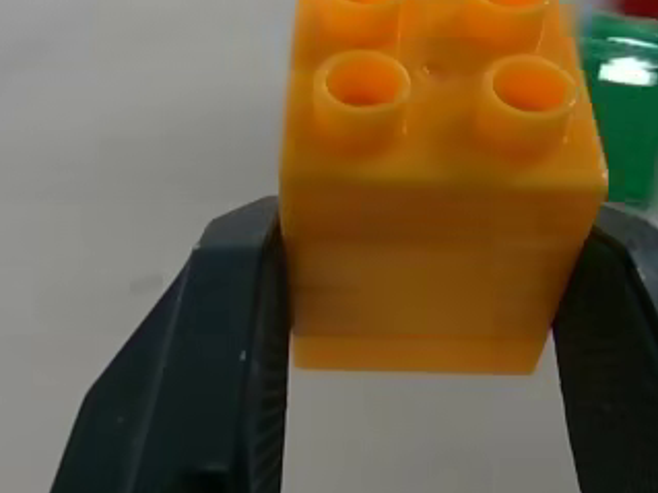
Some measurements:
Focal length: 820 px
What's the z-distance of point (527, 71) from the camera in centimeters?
8.1
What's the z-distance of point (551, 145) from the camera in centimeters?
7.9
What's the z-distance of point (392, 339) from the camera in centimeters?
9.8
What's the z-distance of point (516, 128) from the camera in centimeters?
7.7
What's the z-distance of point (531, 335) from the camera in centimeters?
9.6
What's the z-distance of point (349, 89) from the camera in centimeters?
8.3
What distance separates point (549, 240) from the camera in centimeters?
8.4
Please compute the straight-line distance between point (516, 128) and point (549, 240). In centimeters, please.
1.4
